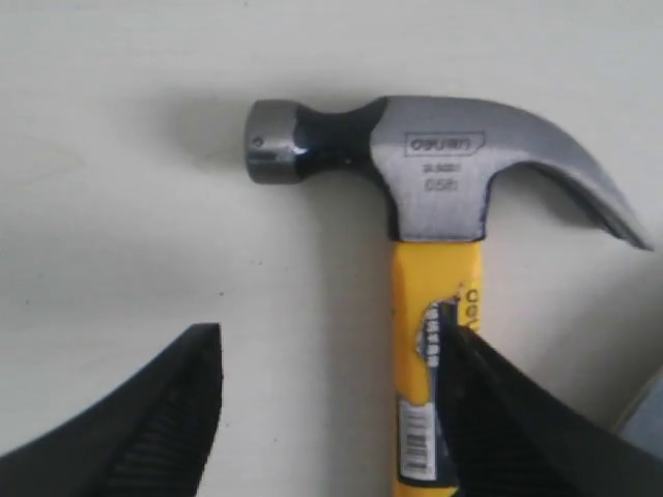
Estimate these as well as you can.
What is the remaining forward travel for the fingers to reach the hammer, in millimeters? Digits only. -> 24
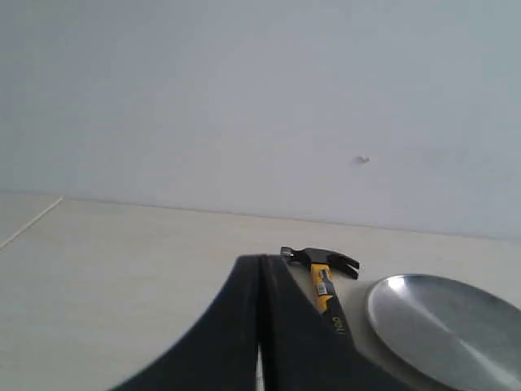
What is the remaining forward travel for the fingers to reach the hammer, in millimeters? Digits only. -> 362
